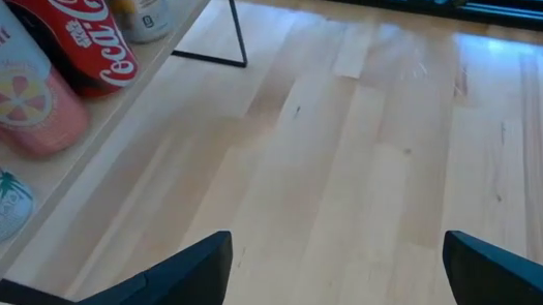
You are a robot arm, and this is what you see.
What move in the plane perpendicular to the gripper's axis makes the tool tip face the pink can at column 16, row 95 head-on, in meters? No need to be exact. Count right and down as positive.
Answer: -0.20, -0.04
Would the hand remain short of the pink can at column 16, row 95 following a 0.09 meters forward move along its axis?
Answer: yes
